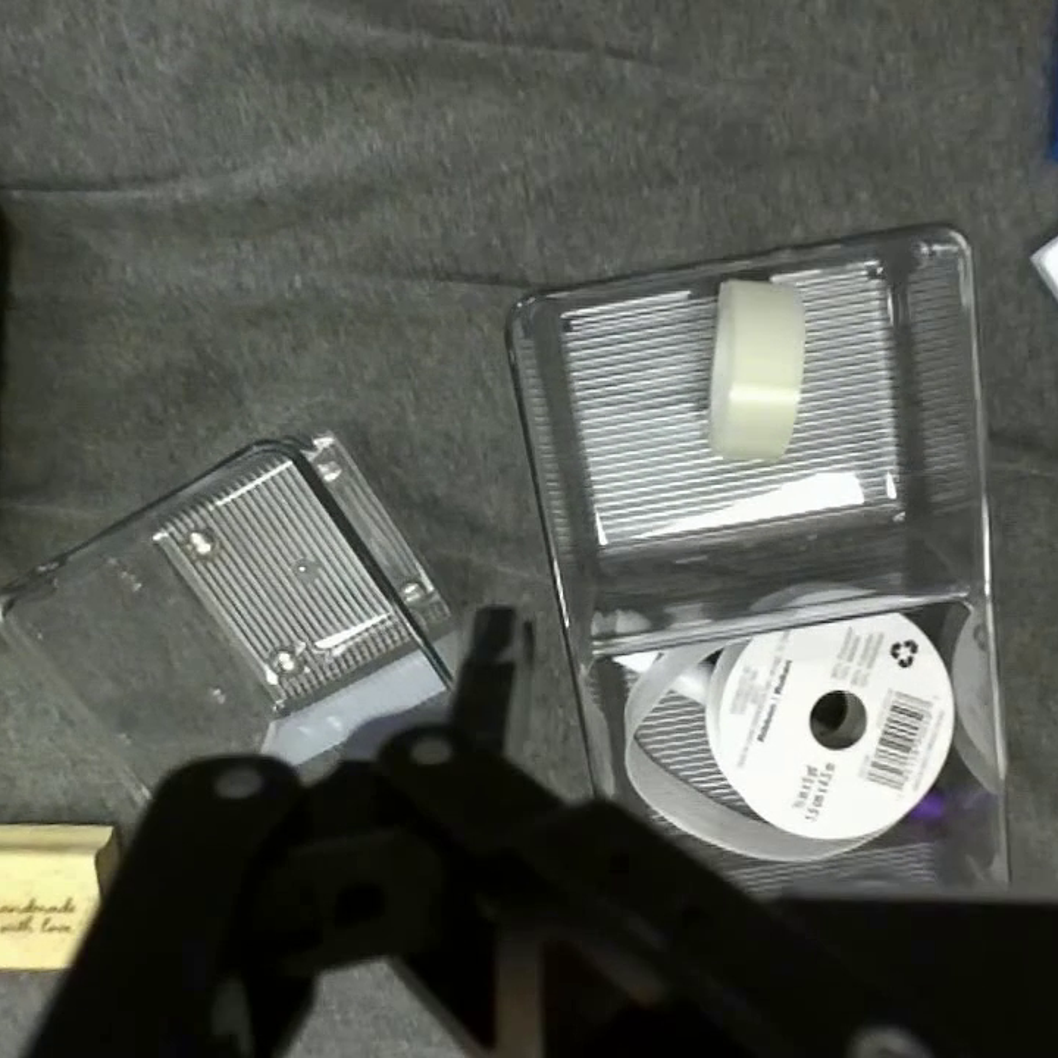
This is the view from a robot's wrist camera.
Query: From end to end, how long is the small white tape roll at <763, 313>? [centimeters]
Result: Around 5.3 cm, longest side.
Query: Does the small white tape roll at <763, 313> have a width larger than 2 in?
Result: no
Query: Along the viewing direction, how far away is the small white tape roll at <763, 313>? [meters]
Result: Around 0.307 m.
